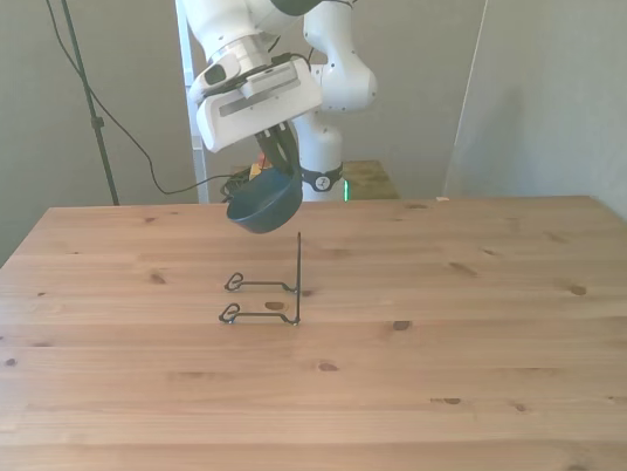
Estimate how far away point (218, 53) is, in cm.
64.8
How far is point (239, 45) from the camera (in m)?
0.640
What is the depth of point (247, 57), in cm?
64.3
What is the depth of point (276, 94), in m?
0.682
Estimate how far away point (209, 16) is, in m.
0.638
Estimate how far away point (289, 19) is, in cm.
68.1
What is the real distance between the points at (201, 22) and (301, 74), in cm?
16.3
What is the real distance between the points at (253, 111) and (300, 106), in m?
0.077
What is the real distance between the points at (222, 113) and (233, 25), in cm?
12.1
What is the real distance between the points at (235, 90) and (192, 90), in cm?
6.2
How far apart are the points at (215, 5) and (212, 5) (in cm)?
0.5
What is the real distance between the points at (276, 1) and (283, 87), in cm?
11.6
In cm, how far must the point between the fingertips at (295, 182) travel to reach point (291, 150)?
4.8
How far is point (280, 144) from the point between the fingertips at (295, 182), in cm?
6.2
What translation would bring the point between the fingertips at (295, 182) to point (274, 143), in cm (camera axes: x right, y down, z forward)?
-3.3, -5.5, -2.0
